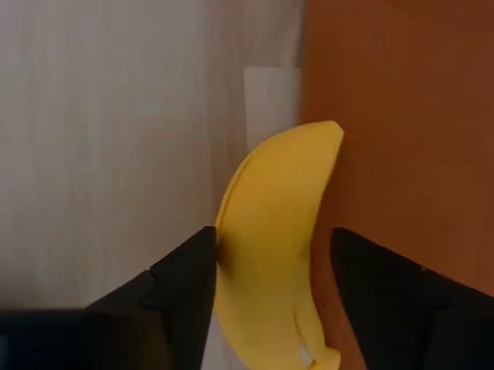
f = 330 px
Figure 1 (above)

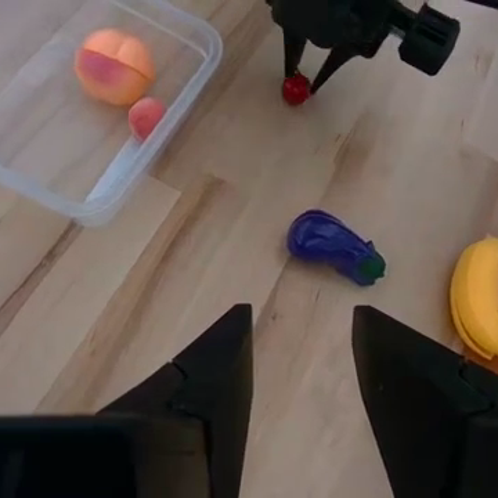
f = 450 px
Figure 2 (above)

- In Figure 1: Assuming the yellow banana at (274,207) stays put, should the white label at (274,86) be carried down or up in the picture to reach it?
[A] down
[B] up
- [A] down
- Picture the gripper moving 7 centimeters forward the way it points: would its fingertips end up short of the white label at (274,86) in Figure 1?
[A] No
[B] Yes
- [A] No
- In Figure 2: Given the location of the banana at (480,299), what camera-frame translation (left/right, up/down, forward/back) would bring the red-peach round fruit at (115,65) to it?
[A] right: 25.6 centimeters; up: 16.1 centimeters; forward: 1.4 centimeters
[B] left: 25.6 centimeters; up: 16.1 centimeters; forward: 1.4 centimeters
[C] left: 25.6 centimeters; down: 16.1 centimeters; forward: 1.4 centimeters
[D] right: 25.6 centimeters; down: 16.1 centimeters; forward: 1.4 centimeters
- [D] right: 25.6 centimeters; down: 16.1 centimeters; forward: 1.4 centimeters
